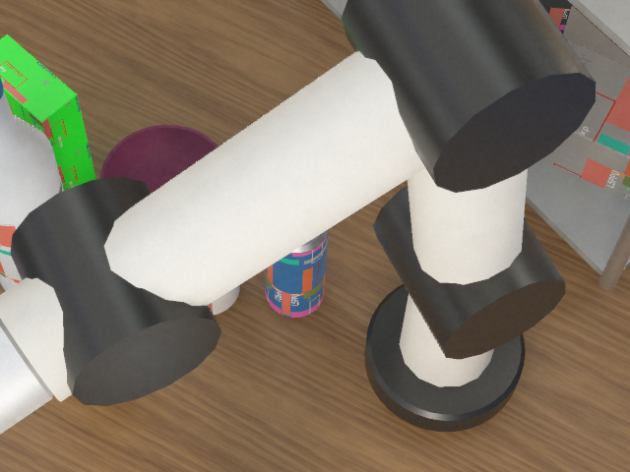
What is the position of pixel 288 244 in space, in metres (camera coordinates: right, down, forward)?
(-0.016, 0.005, 0.871)

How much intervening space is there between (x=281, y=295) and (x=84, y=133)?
0.722 feet

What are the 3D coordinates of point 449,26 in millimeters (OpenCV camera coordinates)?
(73, -114, 773)

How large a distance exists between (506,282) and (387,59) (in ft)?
0.900

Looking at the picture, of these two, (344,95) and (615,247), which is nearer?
(344,95)

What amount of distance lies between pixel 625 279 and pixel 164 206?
56.2 cm

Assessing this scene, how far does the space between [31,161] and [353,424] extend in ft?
1.174

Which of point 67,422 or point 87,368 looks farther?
point 67,422

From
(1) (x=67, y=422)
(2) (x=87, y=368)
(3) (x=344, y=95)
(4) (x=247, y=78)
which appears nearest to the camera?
(3) (x=344, y=95)

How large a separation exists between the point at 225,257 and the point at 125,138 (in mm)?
459

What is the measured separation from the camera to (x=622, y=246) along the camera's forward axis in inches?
48.02

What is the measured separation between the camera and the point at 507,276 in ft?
3.348

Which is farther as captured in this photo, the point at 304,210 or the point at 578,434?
the point at 578,434

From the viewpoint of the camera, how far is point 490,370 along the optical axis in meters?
1.215

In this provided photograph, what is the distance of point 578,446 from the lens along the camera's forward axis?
1.221m

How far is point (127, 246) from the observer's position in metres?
0.897

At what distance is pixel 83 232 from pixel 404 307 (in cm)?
40.4

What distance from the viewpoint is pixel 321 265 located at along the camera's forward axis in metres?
1.202

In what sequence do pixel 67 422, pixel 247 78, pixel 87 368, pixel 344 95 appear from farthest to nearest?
pixel 247 78, pixel 67 422, pixel 87 368, pixel 344 95

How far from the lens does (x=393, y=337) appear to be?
122.7 centimetres

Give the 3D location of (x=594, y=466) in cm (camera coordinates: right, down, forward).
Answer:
(23.8, 19.7, 121.3)

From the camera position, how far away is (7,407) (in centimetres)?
90.8

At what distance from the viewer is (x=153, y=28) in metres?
1.417
